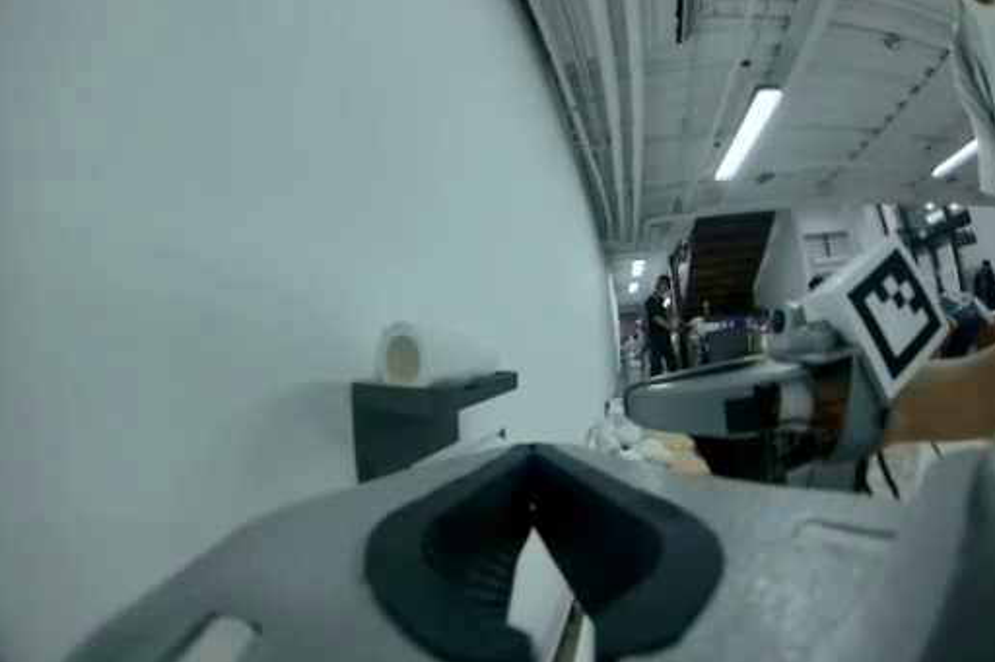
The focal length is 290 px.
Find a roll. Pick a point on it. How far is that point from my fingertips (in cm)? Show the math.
Where the fingertips would meet: pixel (542, 437), depth ≈ 11.0 cm
Roll: pixel (414, 354), depth ≈ 22.3 cm
Forward = object depth - fingertip depth = 22.3 - 11.0 = 11.3 cm
Right of the fingertips ≈ -9.3 cm
Down from the fingertips ≈ -1.2 cm
Distance = sqrt(forward^2 + right^2 + down^2) = sqrt(11.3^2 + (-9.3)^2 + (-1.2)^2) = 14.7 cm
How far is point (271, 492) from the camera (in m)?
0.143
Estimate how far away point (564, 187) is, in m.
1.421
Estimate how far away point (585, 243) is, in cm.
208.8
